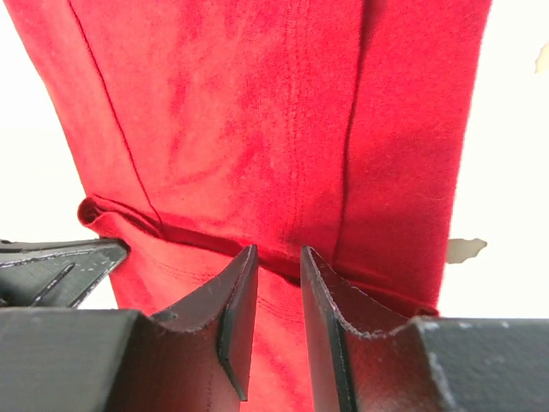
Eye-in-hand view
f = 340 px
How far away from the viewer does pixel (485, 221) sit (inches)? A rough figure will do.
5 inches.
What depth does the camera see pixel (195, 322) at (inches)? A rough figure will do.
3 inches.
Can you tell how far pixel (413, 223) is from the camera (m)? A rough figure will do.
0.12 meters.
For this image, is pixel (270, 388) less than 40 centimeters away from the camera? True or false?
True.
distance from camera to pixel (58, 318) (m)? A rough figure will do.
0.03 meters.
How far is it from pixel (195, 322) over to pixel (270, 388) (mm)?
162 millimeters.
